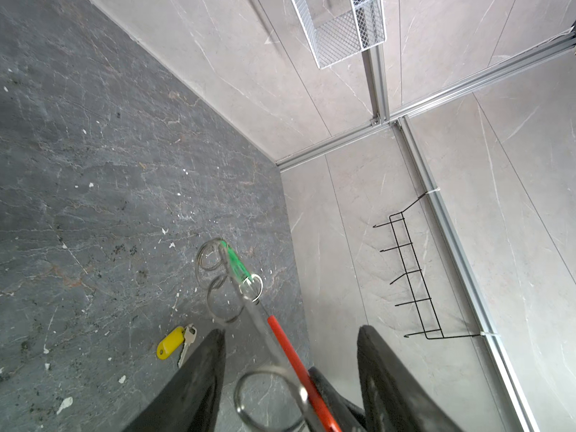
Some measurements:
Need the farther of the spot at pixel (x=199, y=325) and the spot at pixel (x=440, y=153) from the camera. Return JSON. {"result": "spot at pixel (x=440, y=153)"}
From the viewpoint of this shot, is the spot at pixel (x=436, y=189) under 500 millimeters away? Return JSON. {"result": false}
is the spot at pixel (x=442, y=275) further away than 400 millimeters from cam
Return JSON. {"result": true}
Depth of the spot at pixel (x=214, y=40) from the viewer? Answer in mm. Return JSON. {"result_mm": 495}
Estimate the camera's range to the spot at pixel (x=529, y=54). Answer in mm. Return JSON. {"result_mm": 685}
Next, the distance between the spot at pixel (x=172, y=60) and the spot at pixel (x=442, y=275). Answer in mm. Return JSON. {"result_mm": 855}
